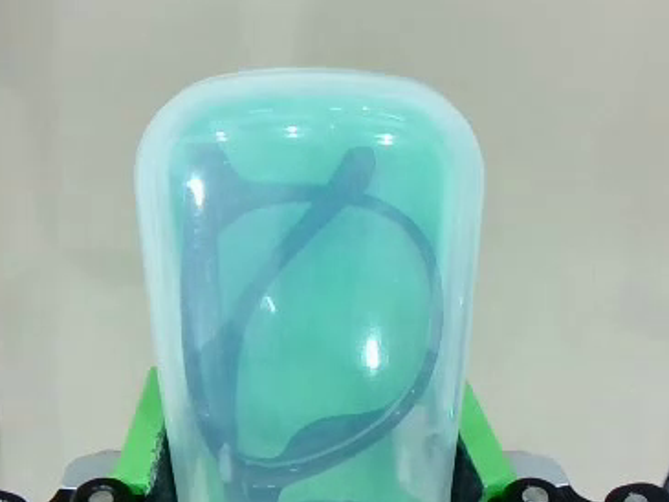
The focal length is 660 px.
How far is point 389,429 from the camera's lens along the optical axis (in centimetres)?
12.1

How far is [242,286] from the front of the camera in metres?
0.112

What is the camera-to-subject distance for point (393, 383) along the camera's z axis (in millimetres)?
118

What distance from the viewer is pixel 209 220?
0.359 feet

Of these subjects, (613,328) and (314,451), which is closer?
(314,451)

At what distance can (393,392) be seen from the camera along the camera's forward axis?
0.119 m

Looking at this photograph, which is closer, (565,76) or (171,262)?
(171,262)

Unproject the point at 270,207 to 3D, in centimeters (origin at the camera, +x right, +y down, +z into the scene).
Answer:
(-1.1, -0.7, 10.9)

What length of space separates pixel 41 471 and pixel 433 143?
279 millimetres

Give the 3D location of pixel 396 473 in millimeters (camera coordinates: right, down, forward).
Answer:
(12, 43, 124)

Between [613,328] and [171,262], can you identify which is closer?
[171,262]

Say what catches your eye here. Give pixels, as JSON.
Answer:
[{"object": "mint-green glasses case", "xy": [310, 336]}]

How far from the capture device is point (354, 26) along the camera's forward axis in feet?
0.768

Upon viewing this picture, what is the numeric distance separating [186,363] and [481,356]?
0.635 feet

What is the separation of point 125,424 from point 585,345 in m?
0.213

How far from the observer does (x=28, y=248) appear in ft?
0.840

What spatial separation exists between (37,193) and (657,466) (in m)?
0.332

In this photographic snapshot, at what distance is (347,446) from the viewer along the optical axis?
12.1 centimetres
